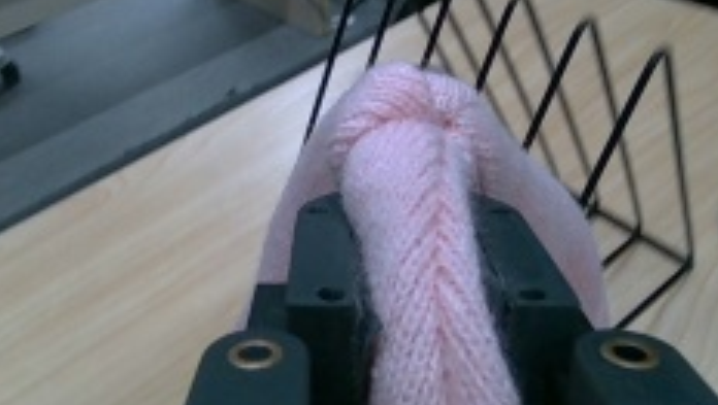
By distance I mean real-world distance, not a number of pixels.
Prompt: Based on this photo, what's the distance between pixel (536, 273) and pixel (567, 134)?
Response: about 0.425 m

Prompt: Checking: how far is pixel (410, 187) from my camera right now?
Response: about 0.097 m

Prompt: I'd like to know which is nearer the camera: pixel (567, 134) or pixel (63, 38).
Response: pixel (567, 134)

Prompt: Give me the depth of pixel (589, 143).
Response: about 0.479 m

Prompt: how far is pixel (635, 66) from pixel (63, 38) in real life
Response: about 1.779 m

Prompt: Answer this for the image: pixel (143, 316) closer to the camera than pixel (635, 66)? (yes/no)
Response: yes

